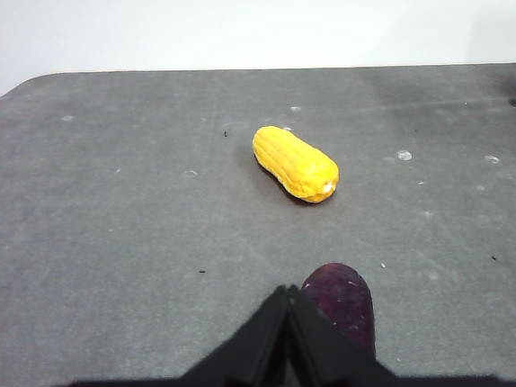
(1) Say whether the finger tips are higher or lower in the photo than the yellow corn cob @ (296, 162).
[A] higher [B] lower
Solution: [B]
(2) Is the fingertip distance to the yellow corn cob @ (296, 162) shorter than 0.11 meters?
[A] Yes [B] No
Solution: [B]
